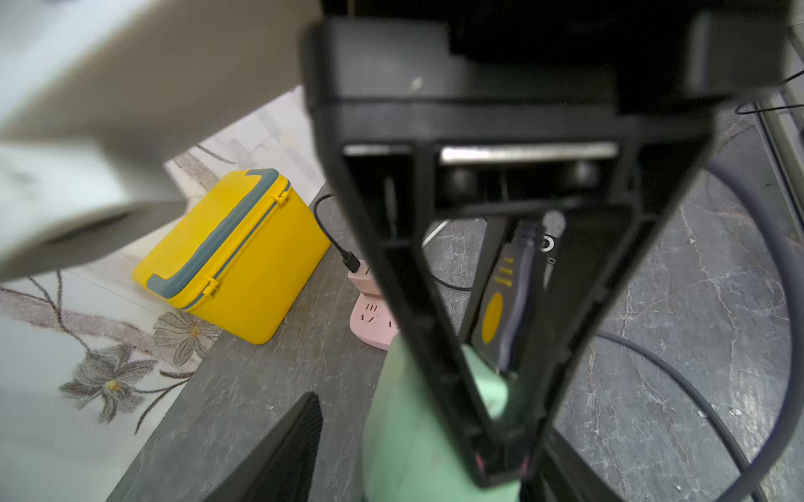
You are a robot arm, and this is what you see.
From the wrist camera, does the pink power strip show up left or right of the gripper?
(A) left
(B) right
(A)
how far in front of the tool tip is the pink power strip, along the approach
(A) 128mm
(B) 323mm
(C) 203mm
(C)
